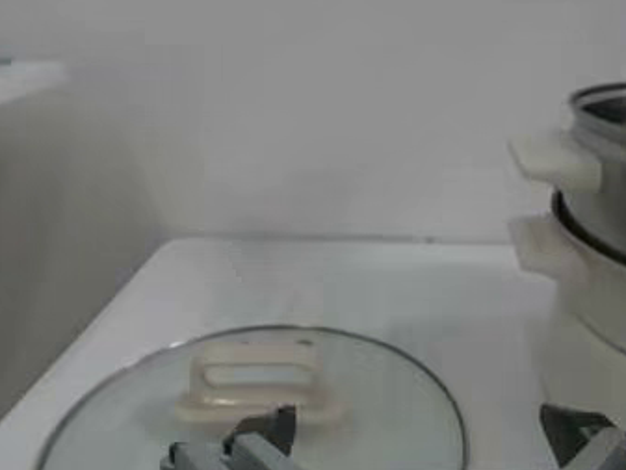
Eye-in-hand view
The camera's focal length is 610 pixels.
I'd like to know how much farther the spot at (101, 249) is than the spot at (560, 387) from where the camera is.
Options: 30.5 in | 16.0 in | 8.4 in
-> 16.0 in
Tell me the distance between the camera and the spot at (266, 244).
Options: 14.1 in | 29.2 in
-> 29.2 in
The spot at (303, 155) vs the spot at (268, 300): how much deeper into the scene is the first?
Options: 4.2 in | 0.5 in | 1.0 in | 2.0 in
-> 4.2 in
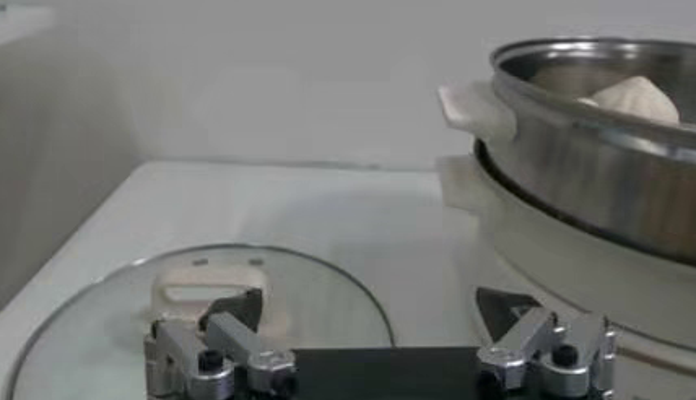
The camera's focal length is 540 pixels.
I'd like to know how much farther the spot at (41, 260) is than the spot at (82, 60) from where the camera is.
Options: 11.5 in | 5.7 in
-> 5.7 in
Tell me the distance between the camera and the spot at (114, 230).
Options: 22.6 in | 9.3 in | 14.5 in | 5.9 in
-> 22.6 in
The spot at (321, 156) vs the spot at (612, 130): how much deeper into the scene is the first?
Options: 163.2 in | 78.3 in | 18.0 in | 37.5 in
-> 18.0 in
